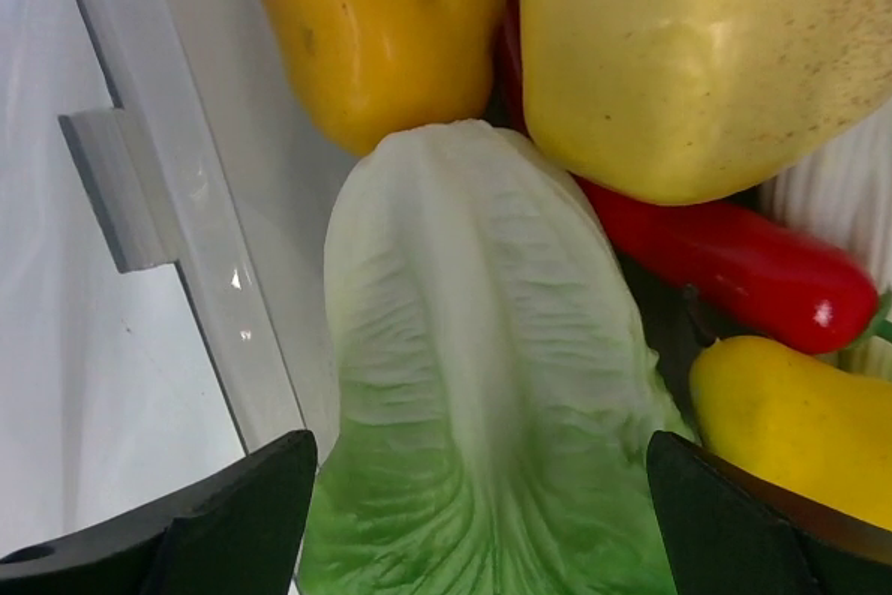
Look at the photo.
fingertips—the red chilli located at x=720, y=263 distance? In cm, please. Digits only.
8.4
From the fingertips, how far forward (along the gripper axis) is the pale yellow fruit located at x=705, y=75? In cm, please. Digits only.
3.8
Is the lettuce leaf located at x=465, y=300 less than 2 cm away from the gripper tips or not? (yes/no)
No
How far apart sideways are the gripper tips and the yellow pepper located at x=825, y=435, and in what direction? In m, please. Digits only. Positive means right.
+0.090
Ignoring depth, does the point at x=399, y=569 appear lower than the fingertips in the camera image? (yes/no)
Yes
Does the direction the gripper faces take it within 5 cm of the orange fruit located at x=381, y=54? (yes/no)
No
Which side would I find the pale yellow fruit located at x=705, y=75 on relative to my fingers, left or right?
right
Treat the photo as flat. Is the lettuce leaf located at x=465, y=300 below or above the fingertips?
Above
